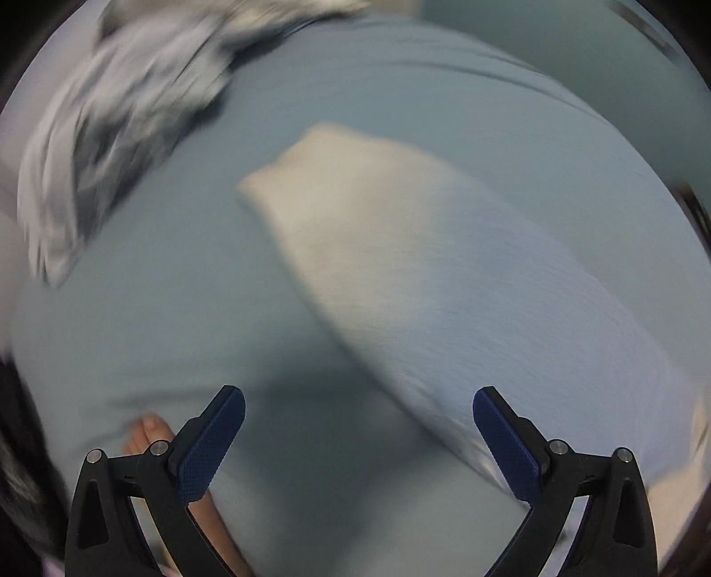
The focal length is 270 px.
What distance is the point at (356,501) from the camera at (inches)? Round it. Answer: 7 inches
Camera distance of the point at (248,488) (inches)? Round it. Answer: 7 inches
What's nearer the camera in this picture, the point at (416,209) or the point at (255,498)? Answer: the point at (255,498)
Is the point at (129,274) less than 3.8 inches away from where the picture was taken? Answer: no
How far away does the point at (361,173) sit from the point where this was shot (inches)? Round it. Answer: 9 inches
